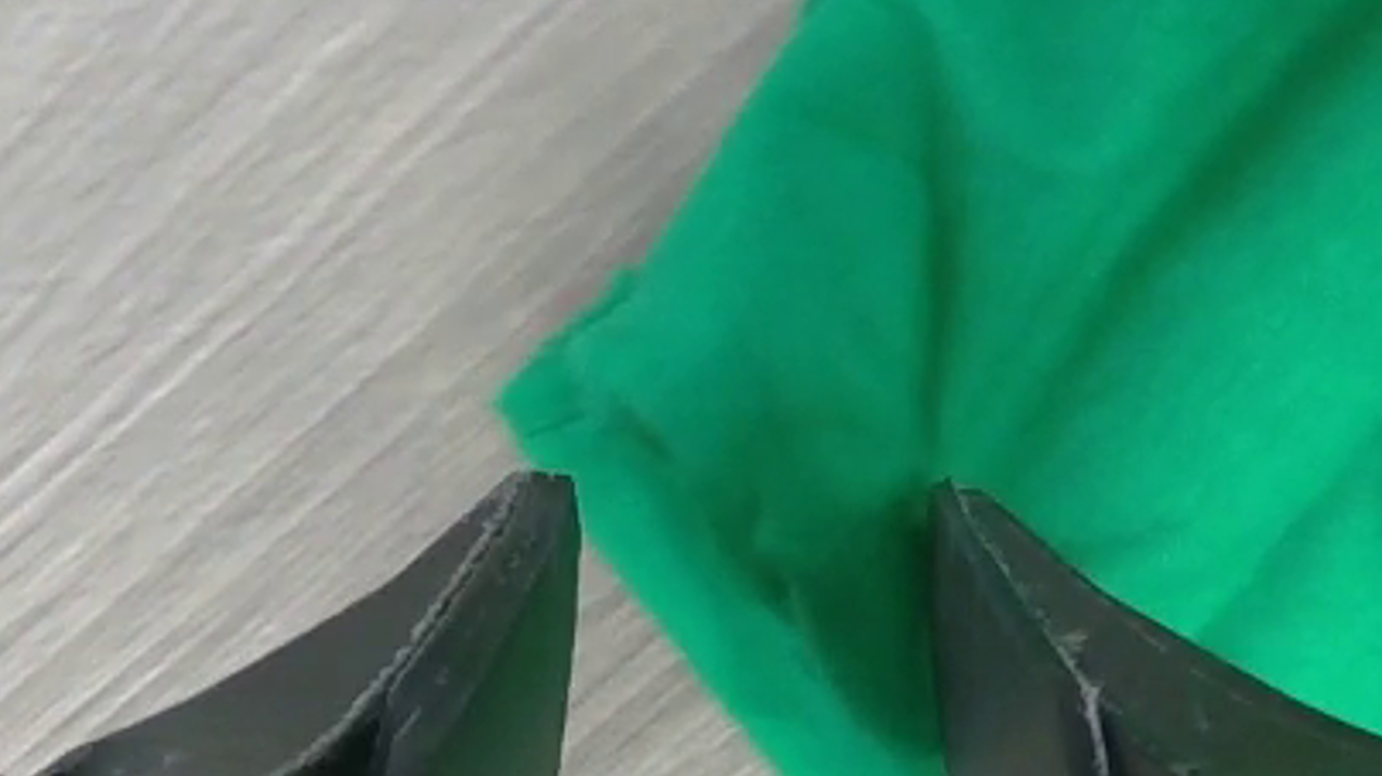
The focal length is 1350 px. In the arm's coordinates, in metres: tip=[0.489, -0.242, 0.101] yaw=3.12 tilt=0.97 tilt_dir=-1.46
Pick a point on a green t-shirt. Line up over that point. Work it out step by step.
Green t-shirt: at (1298, 155)
Spot straight below the gripper: (789, 508)
Error right in the image ~ 0.064 m
Error up in the image ~ 0.044 m
Image right, in the arm's axes = (cos(yaw), sin(yaw)) = (cos(3.12), sin(3.12)) = (-1.000, 0.022)
Image up, in the arm's axes = (-sin(yaw), cos(yaw)) = (-0.022, -1.000)
Move = error right * image right + error up * image up = 0.064 * (-1.000, 0.022) + 0.044 * (-0.022, -1.000) = (-0.065, -0.043) m
New position = tip + move = (0.489, -0.242) + (-0.065, -0.043) = (0.424, -0.285) m
Length of the move = sqrt((-0.065)**2 + (-0.043)**2) = 0.078 m
Already lined up (within 0.02 m)? 0.078 >= 0.02, so no
